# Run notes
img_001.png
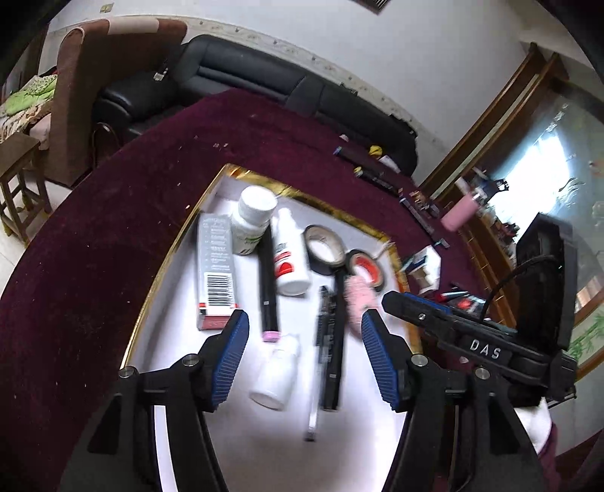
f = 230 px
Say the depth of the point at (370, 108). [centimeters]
129.4
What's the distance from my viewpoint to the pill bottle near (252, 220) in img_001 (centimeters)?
18.1
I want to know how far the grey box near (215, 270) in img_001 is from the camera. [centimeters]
15.4
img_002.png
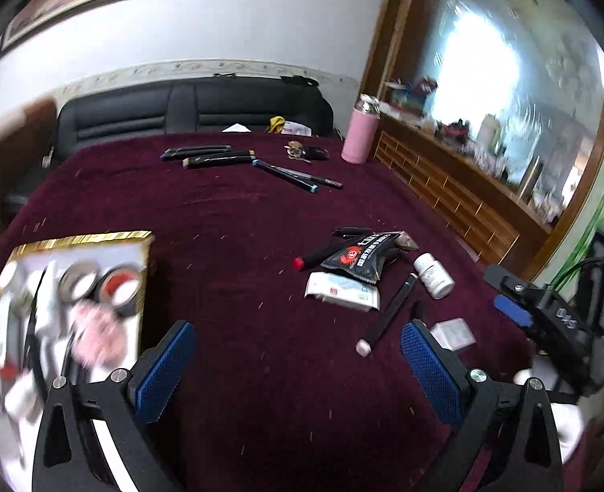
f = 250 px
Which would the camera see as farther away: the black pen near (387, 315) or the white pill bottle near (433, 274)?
white pill bottle
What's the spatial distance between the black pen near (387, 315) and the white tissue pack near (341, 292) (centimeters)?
6.0
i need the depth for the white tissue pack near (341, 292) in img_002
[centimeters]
26.1
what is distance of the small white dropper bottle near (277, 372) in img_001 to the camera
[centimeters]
15.1
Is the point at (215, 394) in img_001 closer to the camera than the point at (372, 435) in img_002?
yes
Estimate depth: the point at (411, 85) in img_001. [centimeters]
121.6
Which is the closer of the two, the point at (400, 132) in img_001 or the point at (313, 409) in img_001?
point at (313, 409) in img_001
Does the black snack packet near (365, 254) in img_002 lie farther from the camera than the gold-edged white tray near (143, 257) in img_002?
yes
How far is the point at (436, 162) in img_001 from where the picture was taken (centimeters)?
167.4
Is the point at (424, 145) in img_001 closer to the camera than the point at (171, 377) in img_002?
no
